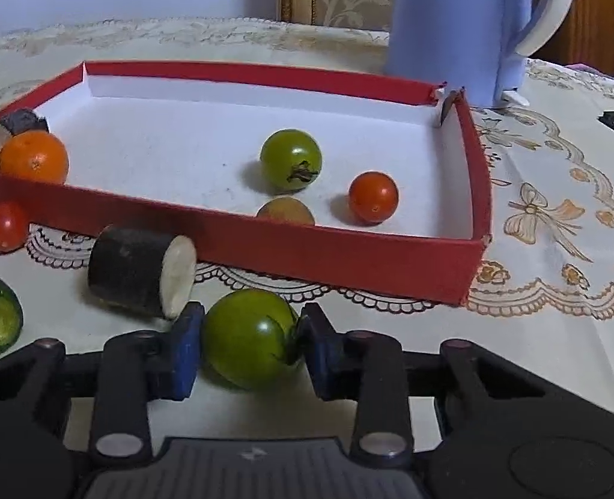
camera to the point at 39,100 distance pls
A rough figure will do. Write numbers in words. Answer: thirty centimetres
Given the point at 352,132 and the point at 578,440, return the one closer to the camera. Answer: the point at 578,440
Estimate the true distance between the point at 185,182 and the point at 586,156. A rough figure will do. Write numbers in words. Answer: thirty-two centimetres
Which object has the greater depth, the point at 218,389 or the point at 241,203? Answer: the point at 241,203
